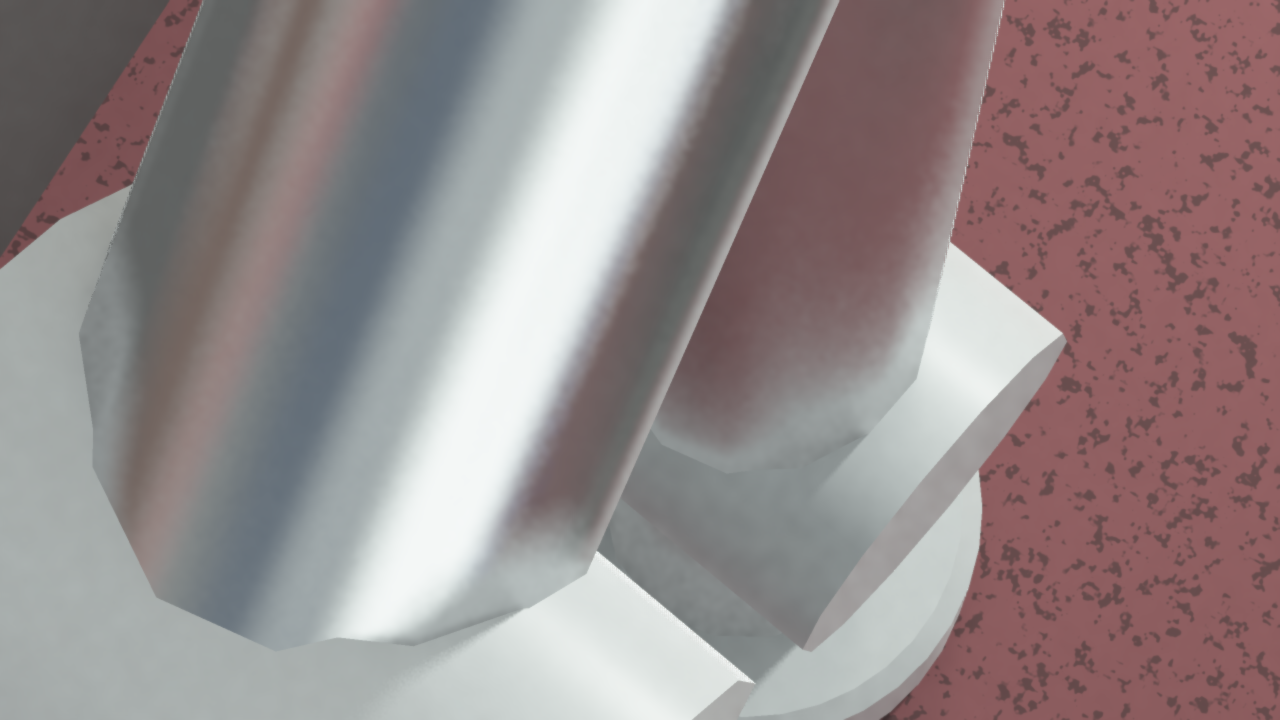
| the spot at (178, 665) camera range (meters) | 0.469 |
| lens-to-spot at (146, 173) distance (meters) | 0.472 |
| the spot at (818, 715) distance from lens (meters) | 0.984 |
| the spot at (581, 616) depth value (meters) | 0.483 |
